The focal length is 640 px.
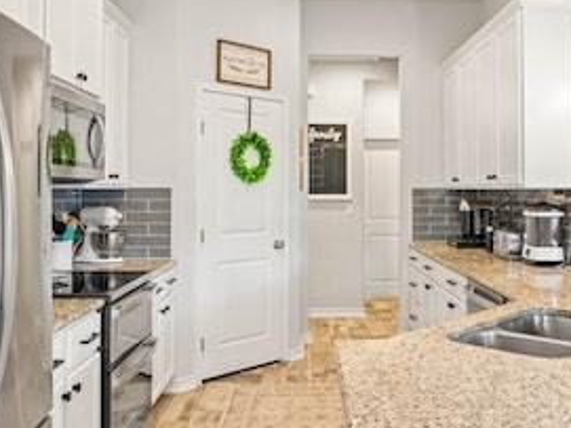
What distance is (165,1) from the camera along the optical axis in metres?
4.34

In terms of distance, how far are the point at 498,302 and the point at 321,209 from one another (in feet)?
14.6

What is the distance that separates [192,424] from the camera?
368 centimetres

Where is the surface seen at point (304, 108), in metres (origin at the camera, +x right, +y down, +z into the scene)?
(0.18, -0.89, 5.41)

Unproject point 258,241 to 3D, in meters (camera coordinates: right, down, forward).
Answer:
(-0.19, 0.20, 4.77)

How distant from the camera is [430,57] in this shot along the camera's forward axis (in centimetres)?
549

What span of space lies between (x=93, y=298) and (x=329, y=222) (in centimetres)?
470

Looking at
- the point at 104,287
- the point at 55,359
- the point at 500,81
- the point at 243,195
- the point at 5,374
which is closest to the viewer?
the point at 5,374

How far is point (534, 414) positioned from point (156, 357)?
2984mm

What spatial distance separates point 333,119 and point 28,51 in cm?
568

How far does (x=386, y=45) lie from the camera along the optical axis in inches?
216

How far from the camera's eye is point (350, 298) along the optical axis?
706 centimetres

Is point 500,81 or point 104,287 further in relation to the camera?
point 500,81

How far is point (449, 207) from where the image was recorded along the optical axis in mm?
5494

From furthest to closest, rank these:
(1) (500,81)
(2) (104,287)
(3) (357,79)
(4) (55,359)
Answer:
1. (3) (357,79)
2. (1) (500,81)
3. (2) (104,287)
4. (4) (55,359)

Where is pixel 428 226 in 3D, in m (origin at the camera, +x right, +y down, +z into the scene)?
(1.25, 0.11, 5.49)

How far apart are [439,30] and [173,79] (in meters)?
2.48

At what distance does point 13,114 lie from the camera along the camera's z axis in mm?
1560

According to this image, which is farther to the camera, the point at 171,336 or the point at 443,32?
the point at 443,32

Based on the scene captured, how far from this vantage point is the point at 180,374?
14.1ft

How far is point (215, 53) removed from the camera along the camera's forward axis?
14.9 ft

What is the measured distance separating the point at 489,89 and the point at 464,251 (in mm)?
1161

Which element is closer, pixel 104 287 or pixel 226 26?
pixel 104 287
